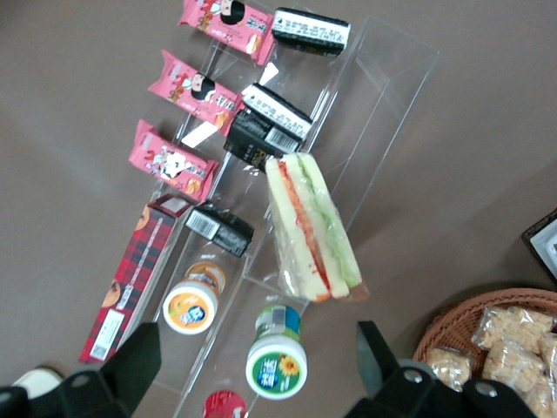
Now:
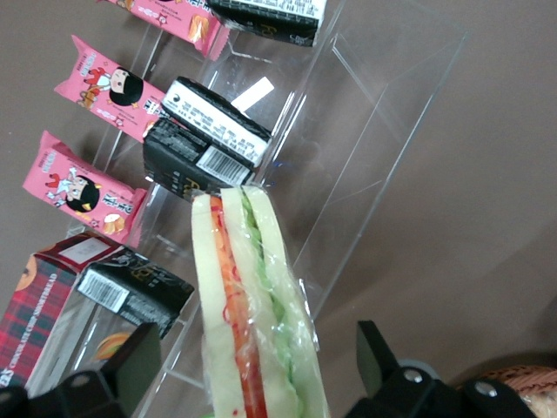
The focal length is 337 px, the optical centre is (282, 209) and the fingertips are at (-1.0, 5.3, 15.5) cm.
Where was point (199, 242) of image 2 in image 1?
[274, 185]
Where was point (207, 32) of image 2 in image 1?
[260, 46]
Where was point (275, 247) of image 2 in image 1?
[321, 187]
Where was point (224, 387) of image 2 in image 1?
[302, 255]
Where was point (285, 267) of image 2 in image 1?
[328, 198]
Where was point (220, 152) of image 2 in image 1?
[279, 132]
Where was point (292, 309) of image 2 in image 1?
[335, 220]
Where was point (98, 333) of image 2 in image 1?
[184, 263]
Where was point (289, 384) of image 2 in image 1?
[336, 253]
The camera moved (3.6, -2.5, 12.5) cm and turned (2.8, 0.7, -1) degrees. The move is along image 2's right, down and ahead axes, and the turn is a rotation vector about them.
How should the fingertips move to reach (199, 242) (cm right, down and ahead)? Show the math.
Same point in image 1: (274, 185)
Lens distortion: small
Corrected for the turn = (274, 185) rotated by (-2.8, -0.7, 1) degrees = (270, 201)
Parallax in x = 270 - 199 = 71 px
Pixels from centre = 270 - 282 = -12 px
Depth = (focal length * move right - pixels from centre * move ahead) / parallax = (337 * 3.6 - (-12) * 12.5) / 71 = (1213.2 - (-150)) / 71 = 1363.2 / 71 = 19.2 cm
Right of the camera = (x - centre x) * depth / focal length = (199 - 282) * 19.2 / 337 = -4.7 cm
Down from the camera = (y - centre y) * depth / focal length = (242 - 209) * 19.2 / 337 = 1.9 cm
From the fingertips = (right, down, depth) - fingertips = (-4.7, 1.9, 19.2) - (-1.0, 5.3, 15.5) = (-3.7, -3.4, 3.7) cm
Is that point where the fingertips would close? no
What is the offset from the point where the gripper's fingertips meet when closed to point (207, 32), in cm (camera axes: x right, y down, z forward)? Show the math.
Same point in image 1: (260, 46)
Lens distortion: small
Corrected for the turn = (260, 46) rotated by (-2.8, -0.7, 1) degrees = (259, 65)
Parallax in x = 259 - 207 = 52 px
Pixels from centre = 259 - 282 = -23 px
Depth = (focal length * move right - pixels from centre * move ahead) / parallax = (337 * 3.6 - (-23) * 12.5) / 52 = (1213.2 - (-287.5)) / 52 = 1500.7 / 52 = 28.9 cm
Right of the camera ≈ -6.5 cm
Down from the camera ≈ -15.4 cm
From the fingertips = (right, down, depth) - fingertips = (-6.5, -15.4, 28.9) - (-1.0, 5.3, 15.5) = (-5.5, -20.7, 13.4) cm
Is that point where the fingertips would close? no
